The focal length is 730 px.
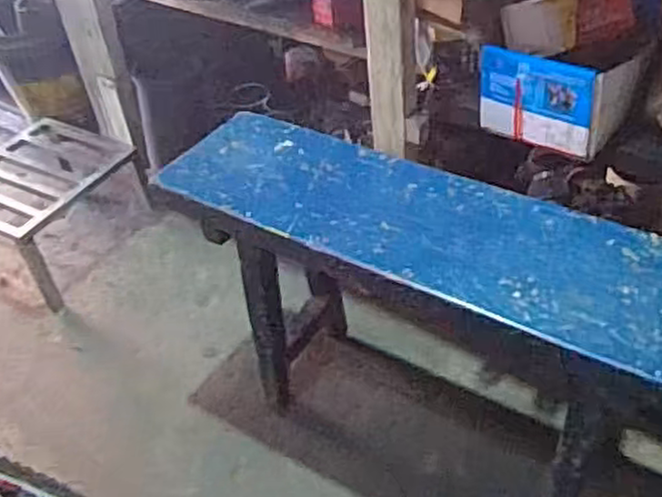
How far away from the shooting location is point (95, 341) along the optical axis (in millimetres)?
1511

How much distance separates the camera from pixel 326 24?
1.371 meters

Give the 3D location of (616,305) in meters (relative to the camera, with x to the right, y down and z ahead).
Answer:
(0.334, 0.067, 0.835)

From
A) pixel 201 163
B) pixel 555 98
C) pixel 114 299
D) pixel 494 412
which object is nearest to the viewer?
pixel 555 98

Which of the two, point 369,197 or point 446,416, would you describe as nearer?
point 369,197

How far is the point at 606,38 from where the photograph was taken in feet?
3.473

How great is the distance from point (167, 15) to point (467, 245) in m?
1.002

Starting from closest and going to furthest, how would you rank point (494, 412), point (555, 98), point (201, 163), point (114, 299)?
1. point (555, 98)
2. point (201, 163)
3. point (494, 412)
4. point (114, 299)

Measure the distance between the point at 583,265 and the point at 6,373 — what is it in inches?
45.37

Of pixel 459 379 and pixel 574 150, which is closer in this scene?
pixel 574 150

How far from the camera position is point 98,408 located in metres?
1.391

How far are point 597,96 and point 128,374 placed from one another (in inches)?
39.12

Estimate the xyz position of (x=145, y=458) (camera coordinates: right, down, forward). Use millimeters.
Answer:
(-317, 360, 1267)

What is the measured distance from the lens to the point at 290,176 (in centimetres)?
108.8

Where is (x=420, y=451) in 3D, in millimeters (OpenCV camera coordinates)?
(157, 355, 1265)

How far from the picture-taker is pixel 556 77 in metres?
0.991

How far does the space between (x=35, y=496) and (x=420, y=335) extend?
68.6cm

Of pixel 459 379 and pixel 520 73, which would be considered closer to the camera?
pixel 520 73

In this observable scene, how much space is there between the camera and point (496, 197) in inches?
39.68

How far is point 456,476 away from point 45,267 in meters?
0.947

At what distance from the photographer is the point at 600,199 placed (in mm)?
1116

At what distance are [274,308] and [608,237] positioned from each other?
21.46 inches

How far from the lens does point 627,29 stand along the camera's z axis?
105.8cm
